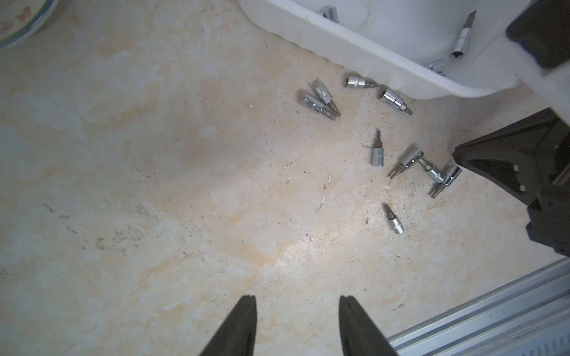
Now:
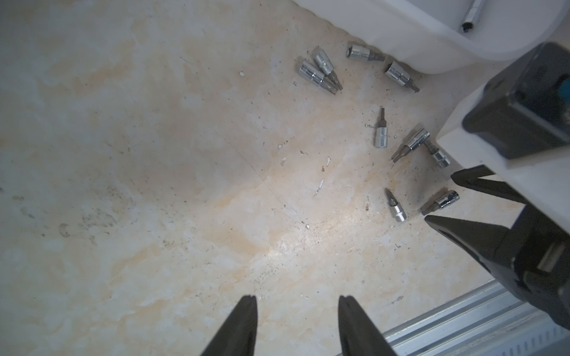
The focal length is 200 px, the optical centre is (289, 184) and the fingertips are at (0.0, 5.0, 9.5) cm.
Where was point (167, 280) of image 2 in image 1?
[186, 287]
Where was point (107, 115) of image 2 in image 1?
[136, 145]
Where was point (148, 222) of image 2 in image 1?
[170, 236]
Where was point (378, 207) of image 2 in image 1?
[377, 220]
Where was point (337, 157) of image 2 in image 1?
[338, 176]
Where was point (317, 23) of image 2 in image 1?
[317, 59]
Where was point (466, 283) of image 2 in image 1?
[466, 292]
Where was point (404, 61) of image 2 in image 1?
[397, 88]
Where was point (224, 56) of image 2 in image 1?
[236, 91]
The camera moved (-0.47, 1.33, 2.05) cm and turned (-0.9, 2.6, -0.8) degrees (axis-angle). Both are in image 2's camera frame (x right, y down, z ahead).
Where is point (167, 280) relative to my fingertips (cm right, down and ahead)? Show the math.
Same point in image 1: (186, 287)
Lens distortion: small
With the camera's turn undone = (186, 287) rotated by (0.9, -2.6, 0.8) degrees = (174, 284)
Shift in x = 174 - 167 = 7 px, too small to triangulate
Depth: about 19.6 cm
Right of the camera: about -12.0 cm
Down from the camera: about 8.9 cm
Offset = (right, down, depth) - fingertips = (-12.0, 8.9, 19.6) - (0.0, 5.0, 9.5) = (-12.0, 3.9, 10.1) cm
If I closed now, would that point be between the fingertips? no
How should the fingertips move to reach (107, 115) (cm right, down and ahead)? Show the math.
Same point in image 1: (136, 145)
Lens distortion: small
With the camera's turn undone = (136, 145) rotated by (0.9, -2.6, 0.8) degrees = (121, 138)
Shift in y = 138 - 115 = 23 px
Pixels from centre = 138 - 184 = -46 px
Depth = (focal length * move down - pixels from centre * move ahead) / shift = (200 * 1.33 - (-46) * 2.05) / 23 = (266 - (-94.3)) / 23 = 360.3 / 23 = 15.7 cm
Right of the camera: about -14.4 cm
Down from the camera: about -5.1 cm
Offset = (right, down, depth) - fingertips = (-14.4, -5.1, 15.7) - (0.0, 5.0, 9.5) = (-14.4, -10.1, 6.2) cm
If I closed now, would that point be between the fingertips? no
